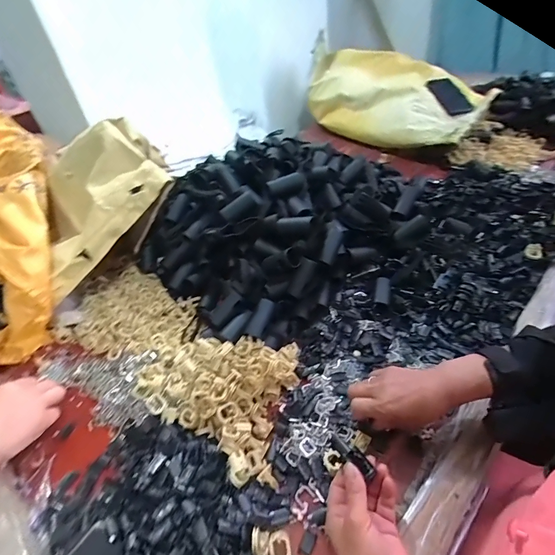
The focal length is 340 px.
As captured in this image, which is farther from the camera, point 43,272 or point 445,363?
point 43,272

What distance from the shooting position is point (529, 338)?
0.369 meters

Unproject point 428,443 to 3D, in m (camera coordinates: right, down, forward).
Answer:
(0.183, 0.200, 0.412)

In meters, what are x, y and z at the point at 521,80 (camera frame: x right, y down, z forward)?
(0.696, -0.563, 0.978)

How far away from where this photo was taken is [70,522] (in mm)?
383

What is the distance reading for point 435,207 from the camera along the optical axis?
680 millimetres

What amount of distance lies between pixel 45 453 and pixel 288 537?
0.342 m

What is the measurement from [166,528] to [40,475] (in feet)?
0.690

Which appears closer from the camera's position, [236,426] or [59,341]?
[236,426]

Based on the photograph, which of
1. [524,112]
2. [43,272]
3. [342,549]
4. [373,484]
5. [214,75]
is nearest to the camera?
[342,549]

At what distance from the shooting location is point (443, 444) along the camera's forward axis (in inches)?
16.01

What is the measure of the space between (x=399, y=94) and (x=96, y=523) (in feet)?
3.574

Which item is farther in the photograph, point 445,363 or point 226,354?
point 226,354

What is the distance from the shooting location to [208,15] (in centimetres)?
132.4

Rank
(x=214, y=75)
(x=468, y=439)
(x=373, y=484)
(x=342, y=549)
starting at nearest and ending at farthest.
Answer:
(x=342, y=549) < (x=373, y=484) < (x=468, y=439) < (x=214, y=75)

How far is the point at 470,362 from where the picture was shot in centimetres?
38.7

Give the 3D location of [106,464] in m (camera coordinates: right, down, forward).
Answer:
(-0.220, 0.240, 0.440)

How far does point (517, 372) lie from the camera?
0.350m

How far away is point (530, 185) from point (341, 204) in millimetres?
430

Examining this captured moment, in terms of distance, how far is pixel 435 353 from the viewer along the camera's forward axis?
1.591 feet

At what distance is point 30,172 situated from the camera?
0.650 meters

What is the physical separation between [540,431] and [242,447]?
0.331 m

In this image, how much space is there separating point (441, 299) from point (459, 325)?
0.047 meters
